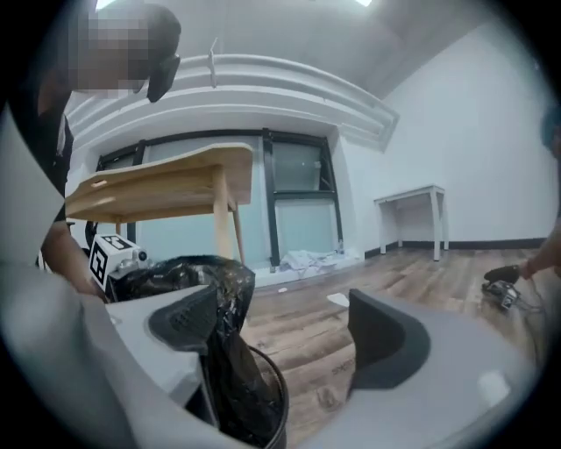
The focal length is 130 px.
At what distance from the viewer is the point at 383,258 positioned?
142.1cm

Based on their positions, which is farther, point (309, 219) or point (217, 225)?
point (309, 219)

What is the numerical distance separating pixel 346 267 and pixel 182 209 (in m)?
1.679

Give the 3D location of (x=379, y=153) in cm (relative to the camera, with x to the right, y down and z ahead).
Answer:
(175.2, -126.3, 185.2)

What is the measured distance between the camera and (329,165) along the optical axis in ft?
5.951

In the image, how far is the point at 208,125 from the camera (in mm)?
1302

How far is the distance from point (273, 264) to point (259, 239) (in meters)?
0.338

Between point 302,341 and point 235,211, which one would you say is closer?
point 302,341

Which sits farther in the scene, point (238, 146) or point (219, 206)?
point (219, 206)

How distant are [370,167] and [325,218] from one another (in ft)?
3.625

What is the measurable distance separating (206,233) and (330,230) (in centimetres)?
161.1

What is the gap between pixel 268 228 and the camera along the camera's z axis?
152.9 centimetres

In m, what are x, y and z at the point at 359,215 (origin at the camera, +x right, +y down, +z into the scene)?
(0.997, -0.112, 1.528)

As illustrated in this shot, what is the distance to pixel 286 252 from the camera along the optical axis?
1587 millimetres

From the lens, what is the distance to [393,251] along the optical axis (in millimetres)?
1623

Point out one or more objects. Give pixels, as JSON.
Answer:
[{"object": "bag", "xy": [225, 352]}]

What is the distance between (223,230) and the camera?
418 mm

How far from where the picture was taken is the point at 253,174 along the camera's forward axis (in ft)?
5.229
